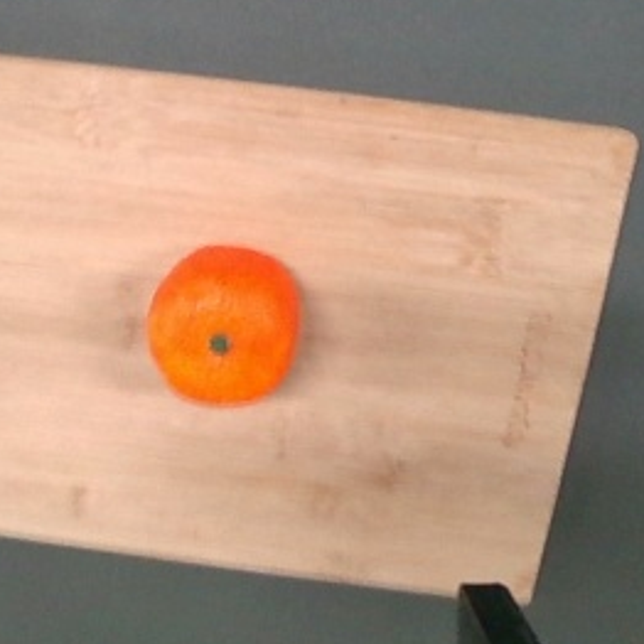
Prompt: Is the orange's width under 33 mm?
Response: No.

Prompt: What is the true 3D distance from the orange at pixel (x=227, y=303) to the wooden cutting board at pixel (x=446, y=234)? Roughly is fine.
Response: 108 mm.

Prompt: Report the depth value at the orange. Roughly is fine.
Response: 386 mm.

